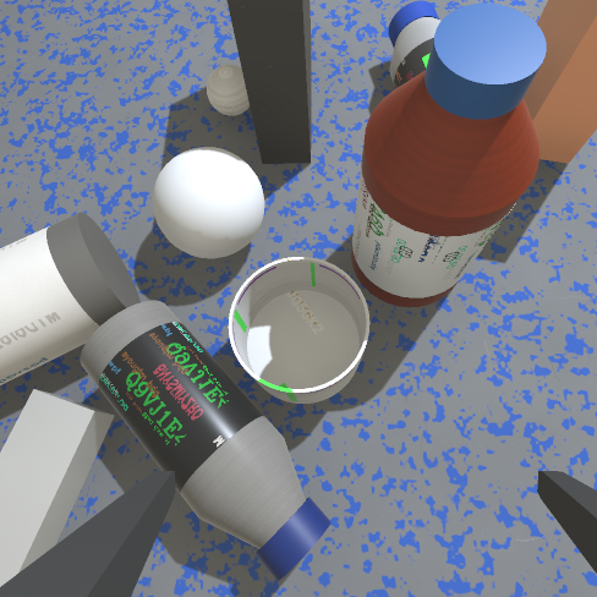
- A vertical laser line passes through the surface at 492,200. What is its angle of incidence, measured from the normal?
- 56°
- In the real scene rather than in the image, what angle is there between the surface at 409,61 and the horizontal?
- 52°
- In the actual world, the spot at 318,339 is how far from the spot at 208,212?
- 8.3 centimetres
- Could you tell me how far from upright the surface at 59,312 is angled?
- 40°
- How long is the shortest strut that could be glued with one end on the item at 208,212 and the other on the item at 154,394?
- 2.8 centimetres
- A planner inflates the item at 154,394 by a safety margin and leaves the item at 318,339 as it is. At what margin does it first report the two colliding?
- 0.7 centimetres
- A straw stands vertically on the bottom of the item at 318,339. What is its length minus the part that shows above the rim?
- 3.8 centimetres
